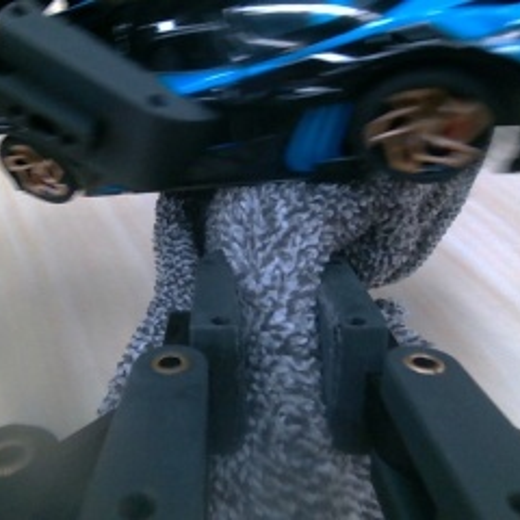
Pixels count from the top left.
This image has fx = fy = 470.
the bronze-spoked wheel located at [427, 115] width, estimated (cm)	2
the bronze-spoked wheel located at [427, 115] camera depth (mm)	80
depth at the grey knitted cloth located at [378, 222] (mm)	96
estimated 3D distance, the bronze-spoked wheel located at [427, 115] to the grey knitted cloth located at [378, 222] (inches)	1
